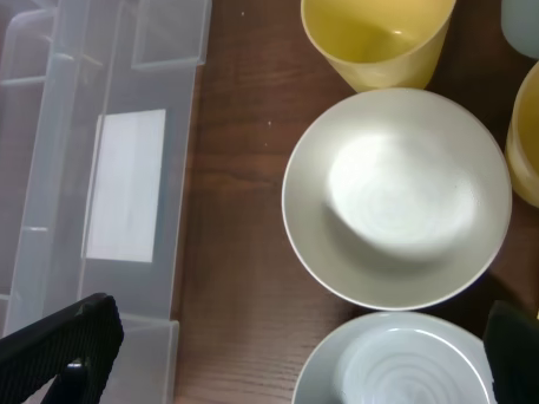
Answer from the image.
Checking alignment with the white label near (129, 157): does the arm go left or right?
left
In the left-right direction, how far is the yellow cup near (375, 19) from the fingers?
right by 5.0 cm
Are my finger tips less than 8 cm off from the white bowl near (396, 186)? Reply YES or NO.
NO
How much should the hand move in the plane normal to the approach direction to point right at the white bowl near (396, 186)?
right by 6.3 cm / down by 2.8 cm
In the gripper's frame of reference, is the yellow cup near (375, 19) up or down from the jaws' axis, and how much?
up by 6.9 cm
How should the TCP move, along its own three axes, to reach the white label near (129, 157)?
left by 14.2 cm / down by 3.7 cm / forward by 22.9 cm
